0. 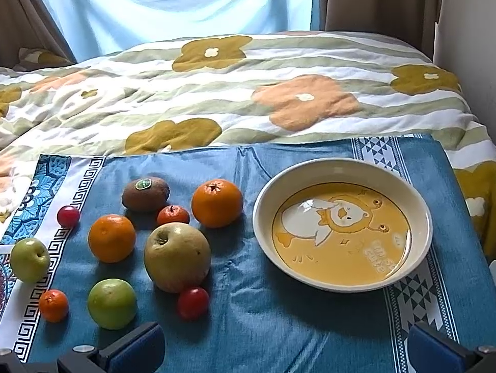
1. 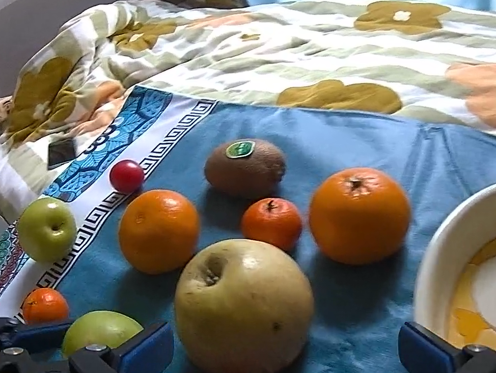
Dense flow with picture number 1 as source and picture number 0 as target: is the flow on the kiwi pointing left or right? left
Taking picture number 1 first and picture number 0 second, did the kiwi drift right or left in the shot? left
